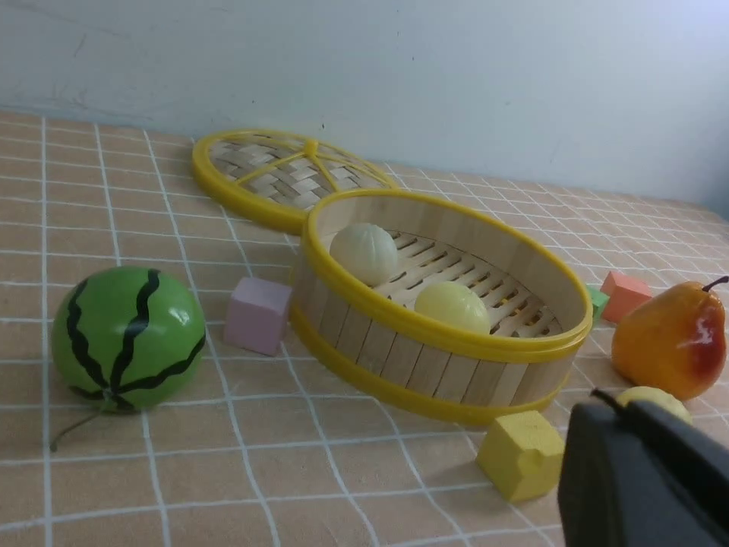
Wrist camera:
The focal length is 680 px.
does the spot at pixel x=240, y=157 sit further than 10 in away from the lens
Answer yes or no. Yes
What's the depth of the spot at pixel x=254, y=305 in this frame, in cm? Roughly 42.5 cm from the viewpoint.
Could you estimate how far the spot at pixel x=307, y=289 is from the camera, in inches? 18.1 in, roughly.
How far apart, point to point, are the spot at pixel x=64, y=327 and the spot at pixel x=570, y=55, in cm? Looks like 73.5 cm.
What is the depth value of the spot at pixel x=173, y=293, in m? Looks like 0.349 m.
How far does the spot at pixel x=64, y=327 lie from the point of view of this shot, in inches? That's 13.0 in.
